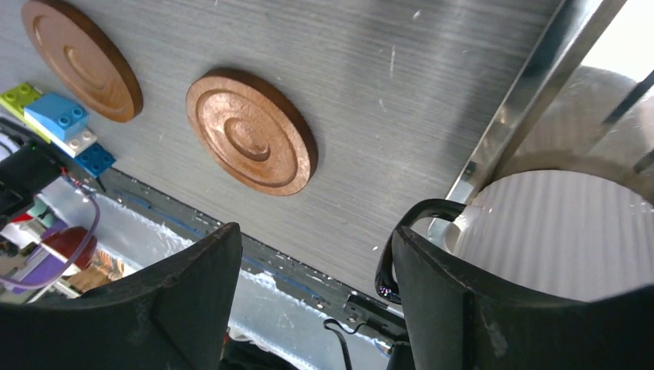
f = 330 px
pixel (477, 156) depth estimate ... 168 mm
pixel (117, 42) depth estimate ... 254 mm
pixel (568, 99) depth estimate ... 139 mm
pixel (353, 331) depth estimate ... 454 mm
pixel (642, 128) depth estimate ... 135 mm
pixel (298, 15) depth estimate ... 170 mm
